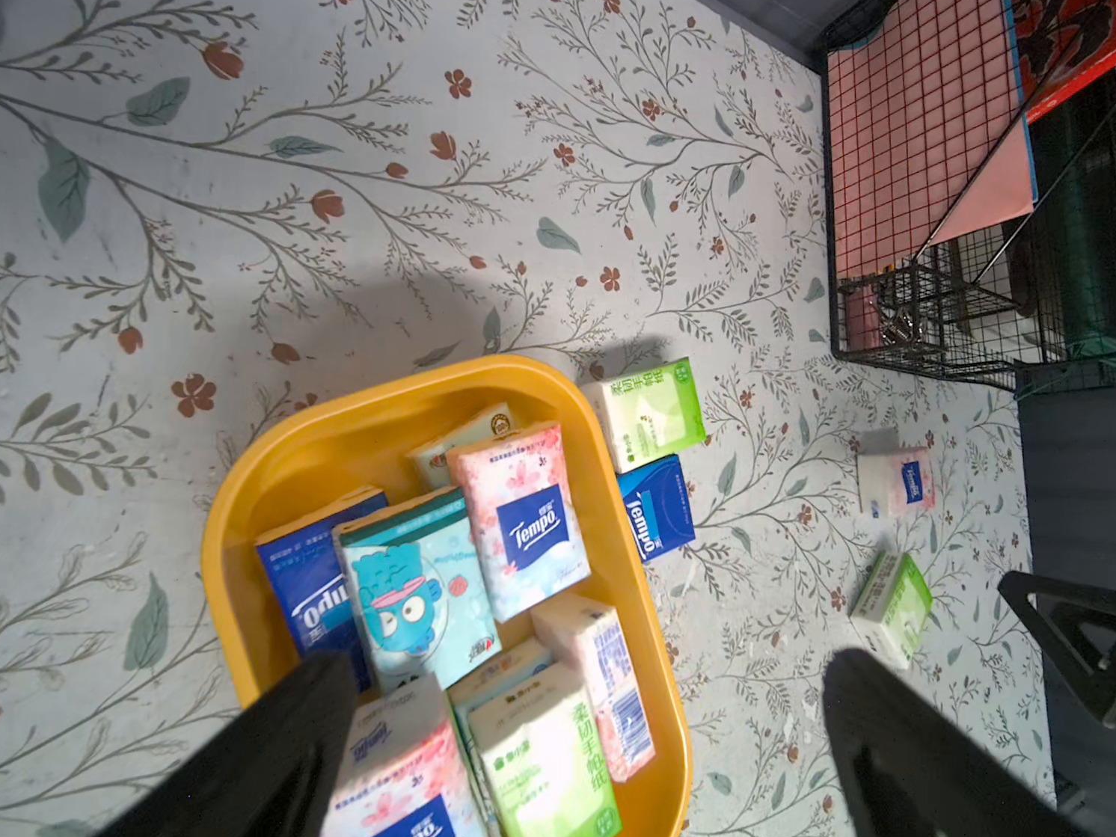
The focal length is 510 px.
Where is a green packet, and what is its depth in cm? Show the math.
Location: (533, 732)
Endpoints: (484, 778), (601, 747)
Apparent size = √((601 - 484)² + (778 - 747)²) = 121 px
Real size ≈ 5.4 cm
Depth = focal length × real size / apparent size = 510 × 5.4 / 121 = 22.8 cm
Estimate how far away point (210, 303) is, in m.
0.22
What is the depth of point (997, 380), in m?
0.59
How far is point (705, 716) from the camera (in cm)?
33.4
